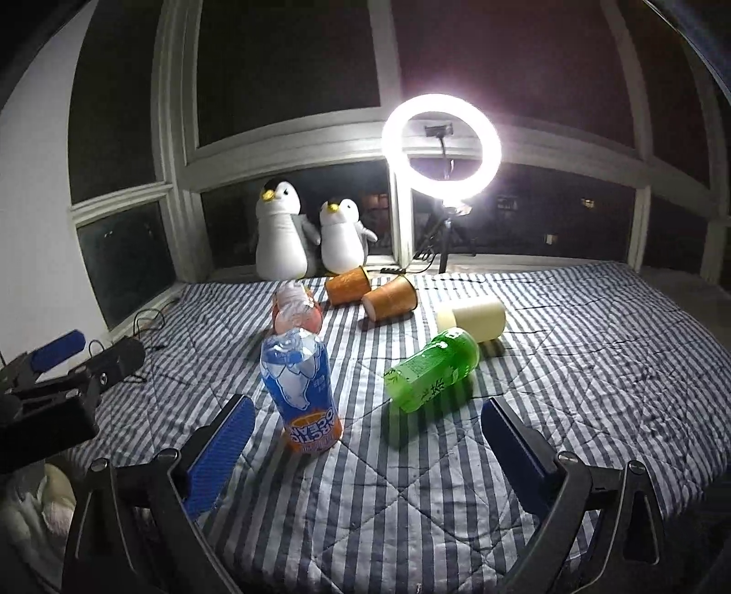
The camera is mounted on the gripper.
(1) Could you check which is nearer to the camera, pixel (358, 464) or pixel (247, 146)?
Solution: Pixel (358, 464) is nearer.
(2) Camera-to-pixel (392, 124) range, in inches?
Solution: Roughly 20.2 inches from the viewpoint.
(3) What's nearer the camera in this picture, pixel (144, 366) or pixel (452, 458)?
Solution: Should be pixel (452, 458).
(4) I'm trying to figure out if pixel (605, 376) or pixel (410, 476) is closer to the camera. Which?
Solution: pixel (410, 476)
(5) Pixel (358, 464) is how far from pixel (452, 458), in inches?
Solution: The distance is about 3.9 inches.
